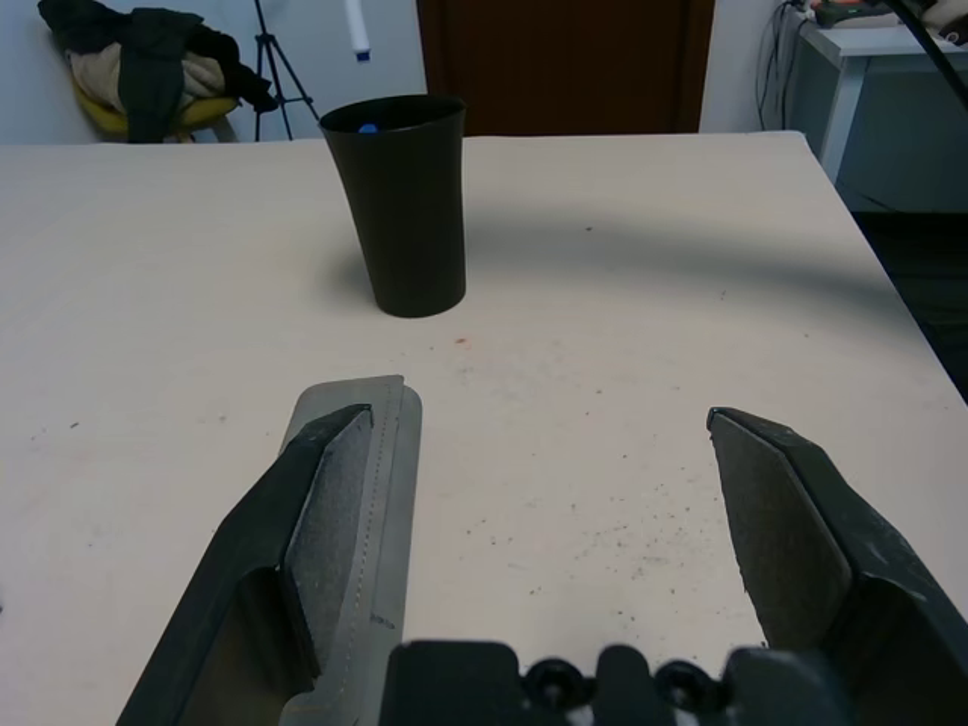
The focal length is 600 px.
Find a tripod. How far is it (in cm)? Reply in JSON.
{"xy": [266, 41], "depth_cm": 205.4}
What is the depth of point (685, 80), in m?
1.866
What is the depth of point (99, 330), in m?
0.393
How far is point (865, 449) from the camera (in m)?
0.248
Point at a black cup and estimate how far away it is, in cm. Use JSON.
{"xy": [395, 147], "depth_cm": 29.8}
